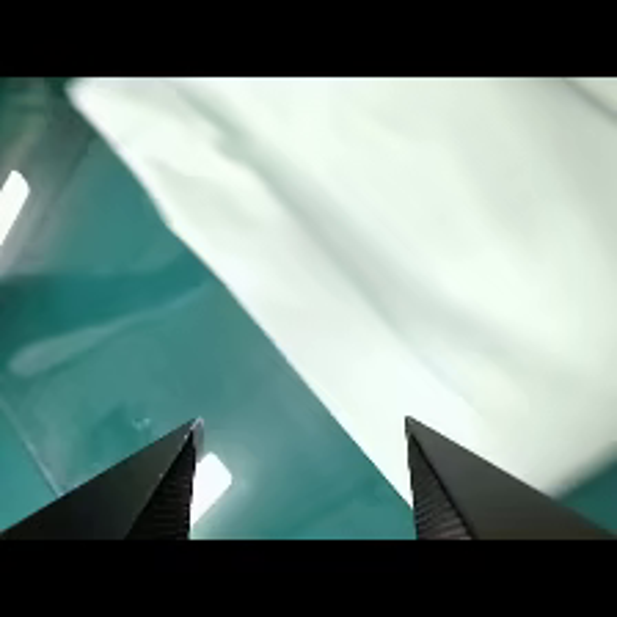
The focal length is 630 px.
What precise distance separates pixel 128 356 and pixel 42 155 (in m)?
0.158

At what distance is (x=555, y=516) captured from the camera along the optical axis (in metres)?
0.110

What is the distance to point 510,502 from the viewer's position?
0.116m

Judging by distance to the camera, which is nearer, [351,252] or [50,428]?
[351,252]

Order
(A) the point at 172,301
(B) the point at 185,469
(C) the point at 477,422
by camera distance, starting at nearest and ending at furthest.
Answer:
(B) the point at 185,469 → (C) the point at 477,422 → (A) the point at 172,301

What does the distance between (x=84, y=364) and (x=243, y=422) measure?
0.147 m

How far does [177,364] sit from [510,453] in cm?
21.0

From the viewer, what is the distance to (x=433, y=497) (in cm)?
14.4

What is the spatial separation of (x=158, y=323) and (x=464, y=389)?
0.675 feet

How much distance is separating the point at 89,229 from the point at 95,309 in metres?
0.056

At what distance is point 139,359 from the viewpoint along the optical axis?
16.70 inches

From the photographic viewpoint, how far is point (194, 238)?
0.360 m

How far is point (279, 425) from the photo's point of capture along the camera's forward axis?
361mm

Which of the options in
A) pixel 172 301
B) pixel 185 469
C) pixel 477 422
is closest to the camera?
pixel 185 469

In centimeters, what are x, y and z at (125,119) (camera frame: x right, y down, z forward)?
(-8.7, -13.6, 38.4)

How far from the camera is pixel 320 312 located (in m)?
0.322

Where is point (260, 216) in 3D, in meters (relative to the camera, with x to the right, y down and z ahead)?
(-0.004, -0.067, 0.334)

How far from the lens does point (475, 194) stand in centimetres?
27.0

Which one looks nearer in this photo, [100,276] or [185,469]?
[185,469]

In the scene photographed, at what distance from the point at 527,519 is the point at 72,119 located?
0.409 m

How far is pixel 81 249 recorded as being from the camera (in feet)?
1.459

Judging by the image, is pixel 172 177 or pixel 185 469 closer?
pixel 185 469

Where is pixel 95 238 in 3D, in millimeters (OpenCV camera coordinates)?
(-119, -72, 436)
